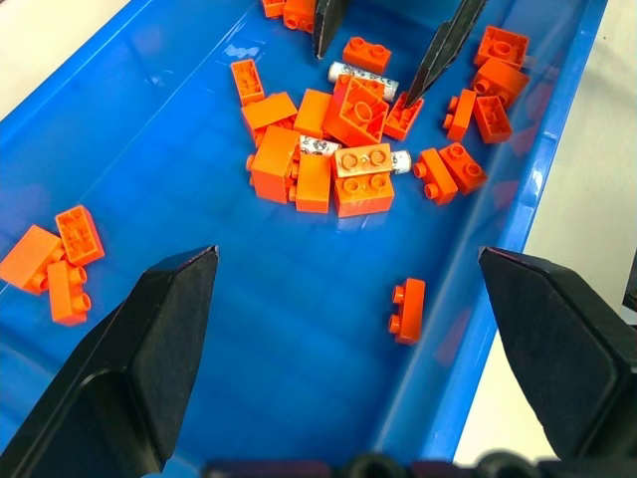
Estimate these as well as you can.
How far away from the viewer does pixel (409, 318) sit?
18.7 cm
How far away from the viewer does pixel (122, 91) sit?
21.9 cm
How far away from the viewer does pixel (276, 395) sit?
18.4 cm
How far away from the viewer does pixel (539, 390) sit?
7.6 cm
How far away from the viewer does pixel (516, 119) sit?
23.5 cm
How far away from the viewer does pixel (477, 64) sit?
26.9 cm
